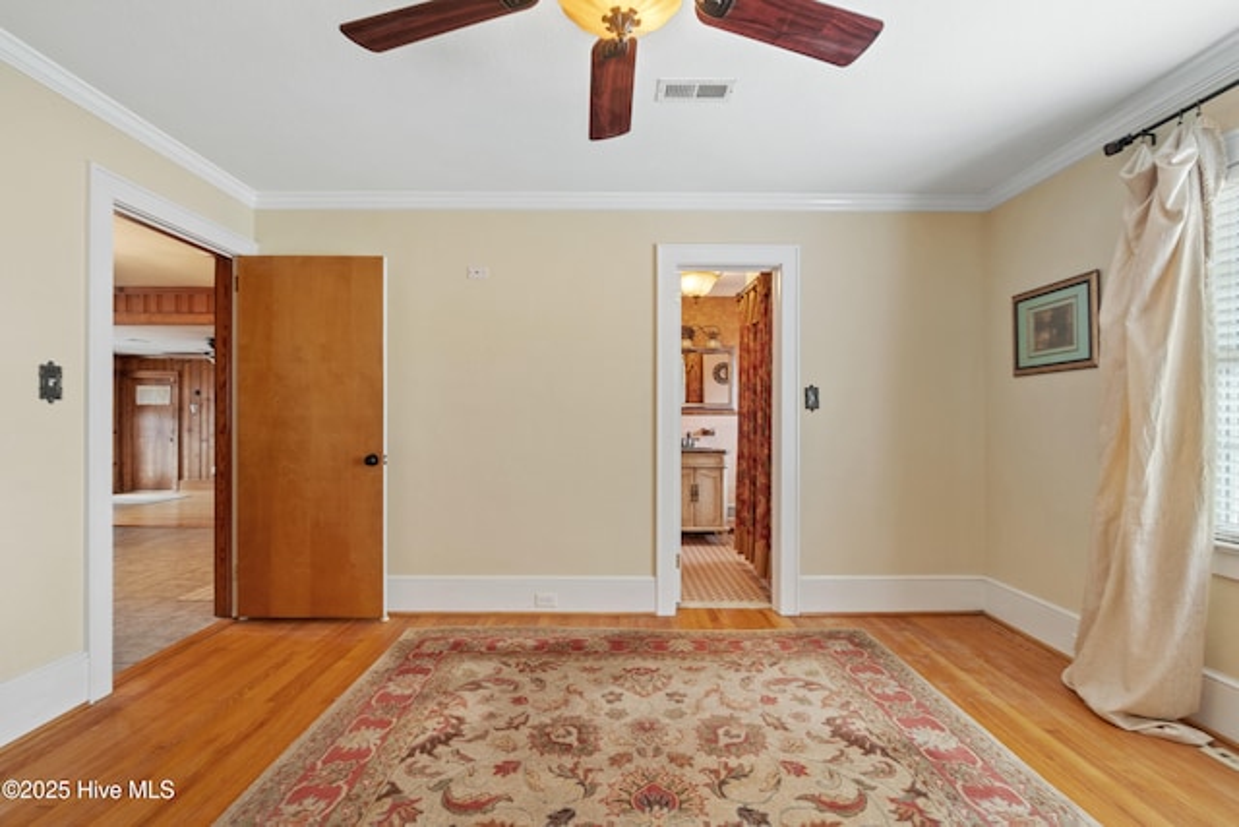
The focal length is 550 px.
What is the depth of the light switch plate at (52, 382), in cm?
218.5
